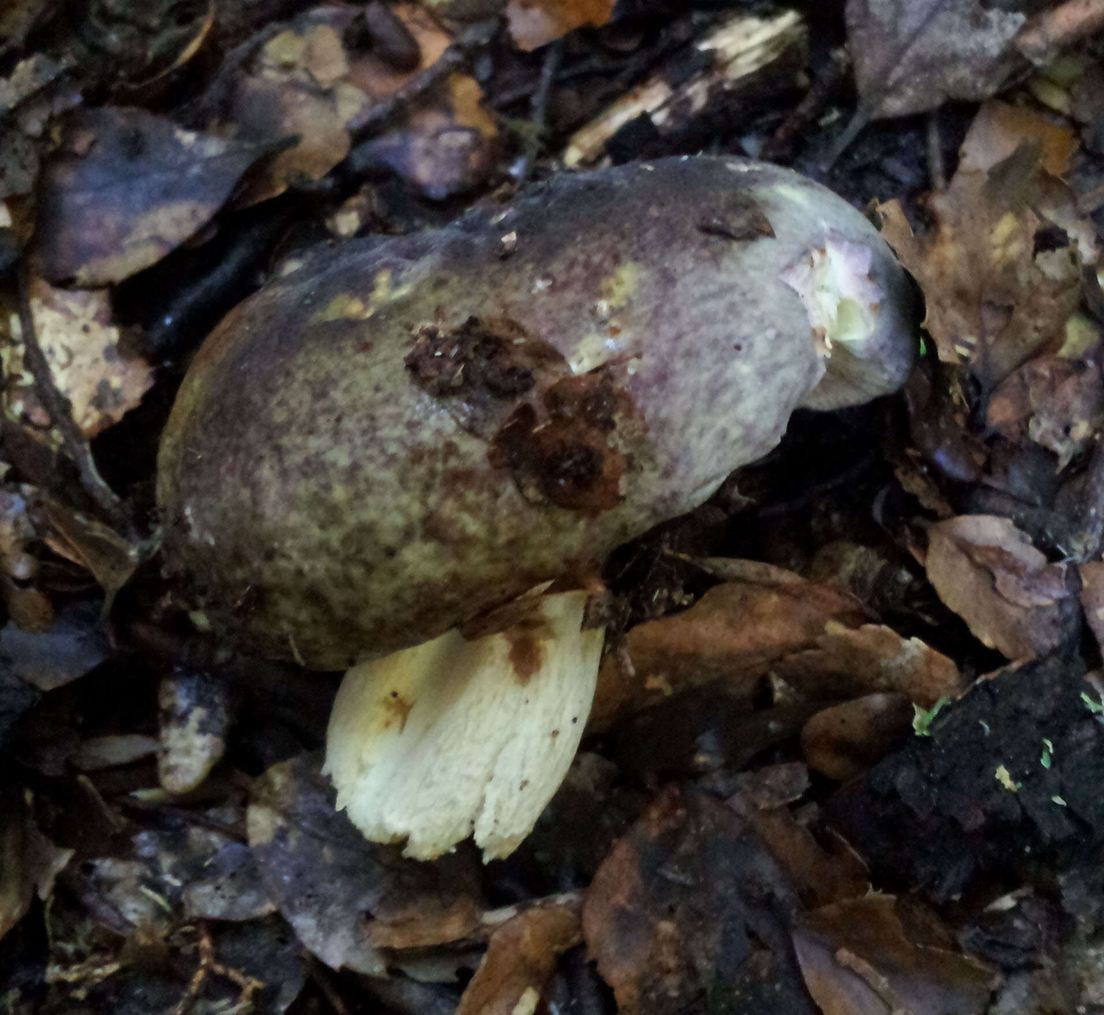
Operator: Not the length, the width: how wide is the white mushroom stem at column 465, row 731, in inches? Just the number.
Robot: 1
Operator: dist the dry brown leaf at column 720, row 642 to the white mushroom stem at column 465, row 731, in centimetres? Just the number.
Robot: 4
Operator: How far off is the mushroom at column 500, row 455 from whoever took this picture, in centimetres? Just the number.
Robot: 12
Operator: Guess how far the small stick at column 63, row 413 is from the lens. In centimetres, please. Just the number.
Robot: 17
